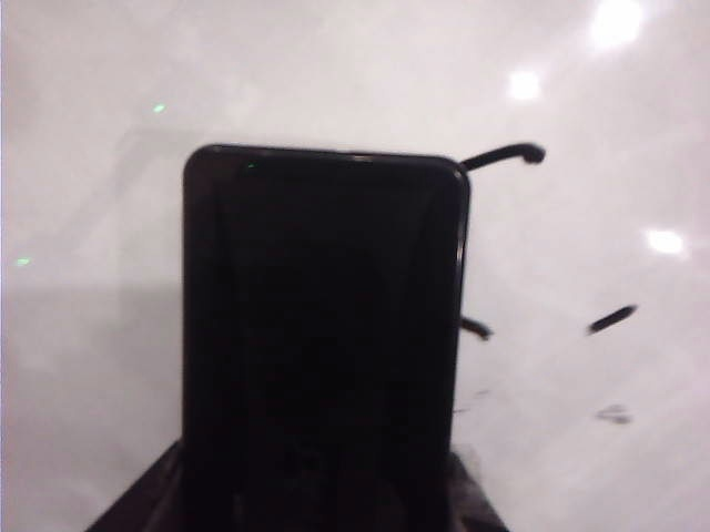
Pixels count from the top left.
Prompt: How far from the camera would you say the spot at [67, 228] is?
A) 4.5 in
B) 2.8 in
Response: A

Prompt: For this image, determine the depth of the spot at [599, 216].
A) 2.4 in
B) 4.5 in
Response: B

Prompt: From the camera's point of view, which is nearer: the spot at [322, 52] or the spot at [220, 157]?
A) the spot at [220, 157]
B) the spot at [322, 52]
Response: A

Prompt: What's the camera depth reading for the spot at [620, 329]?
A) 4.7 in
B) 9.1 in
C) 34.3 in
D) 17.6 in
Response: A

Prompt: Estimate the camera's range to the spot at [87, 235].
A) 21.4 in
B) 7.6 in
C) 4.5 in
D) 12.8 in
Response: C

